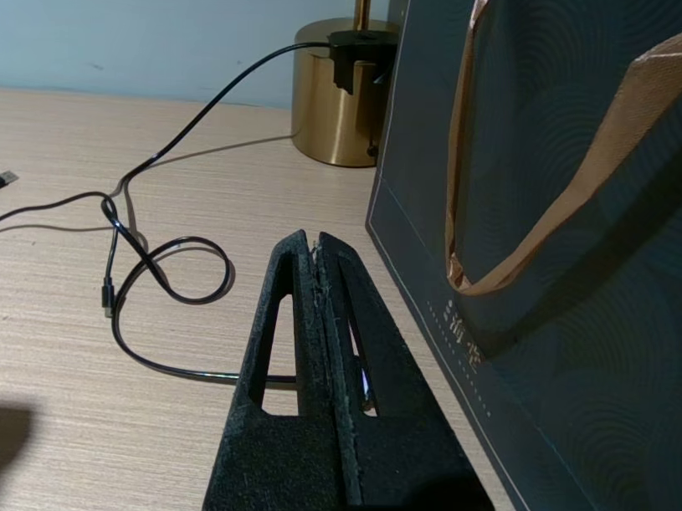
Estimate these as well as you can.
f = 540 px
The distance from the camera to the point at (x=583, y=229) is 9.2 in.
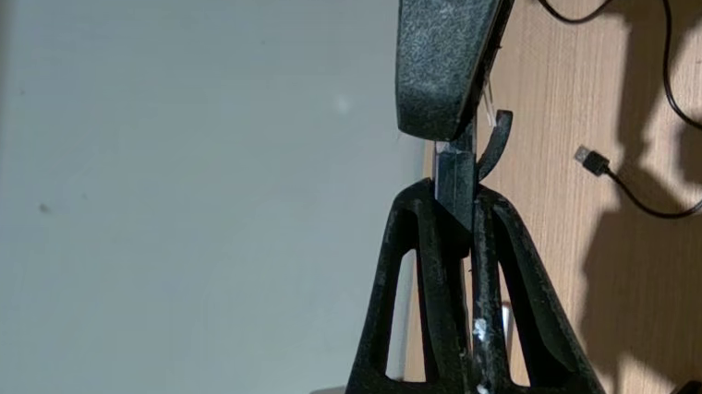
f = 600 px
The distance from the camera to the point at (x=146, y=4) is 19.2 in.
